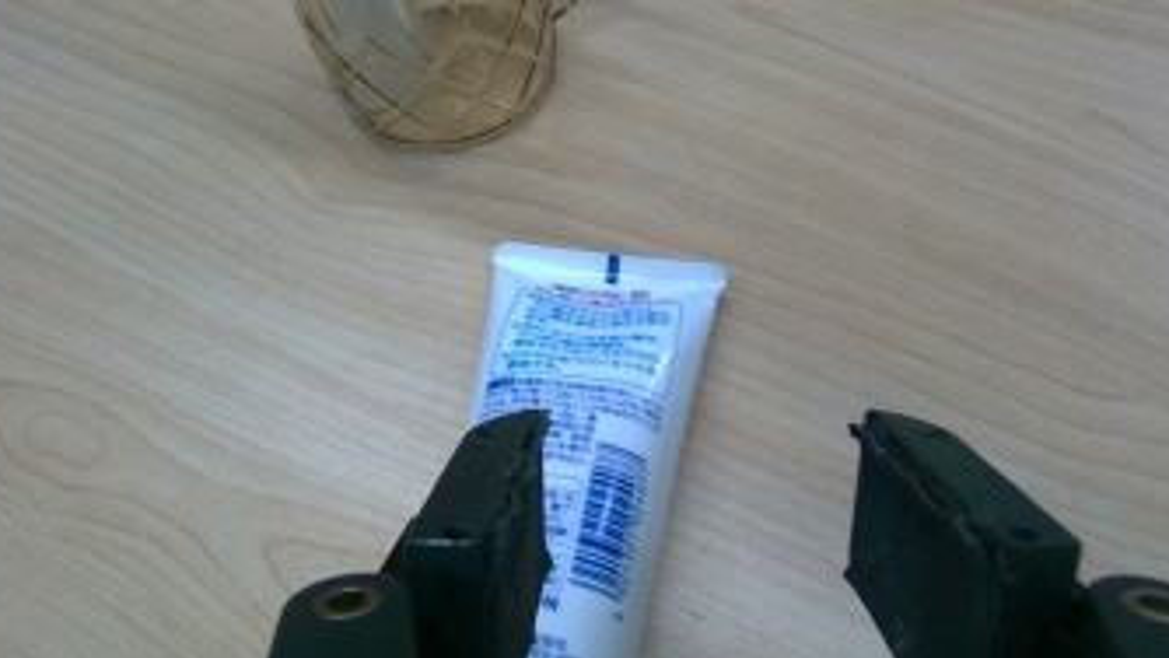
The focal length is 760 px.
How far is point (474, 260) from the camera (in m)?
0.213
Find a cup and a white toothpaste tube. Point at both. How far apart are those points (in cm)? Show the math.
Cup: pixel (439, 64), depth ~ 20.9 cm
White toothpaste tube: pixel (596, 316), depth ~ 18.8 cm
Gap in the image plane ~ 8.5 cm
Depth gap = 20.9 - 18.8 = 2.1 cm
Straight-line distance = sqrt(gap in the image plane**2 + depth gap**2) = sqrt(8.5**2 + 2.1**2) = 8.8 cm
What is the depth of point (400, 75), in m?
0.209
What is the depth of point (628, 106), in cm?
23.7
